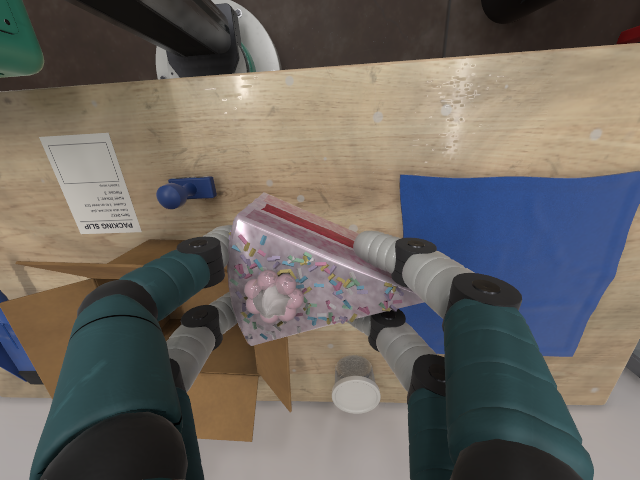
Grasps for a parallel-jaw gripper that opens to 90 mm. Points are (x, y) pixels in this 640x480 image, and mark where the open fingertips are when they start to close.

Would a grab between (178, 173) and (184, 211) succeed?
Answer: Yes

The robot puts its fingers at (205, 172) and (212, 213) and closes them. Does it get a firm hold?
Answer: No

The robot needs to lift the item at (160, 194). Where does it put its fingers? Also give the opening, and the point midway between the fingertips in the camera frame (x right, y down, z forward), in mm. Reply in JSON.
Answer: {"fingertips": [[174, 172], [183, 211]], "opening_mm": 51, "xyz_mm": [-184, -62, 339]}

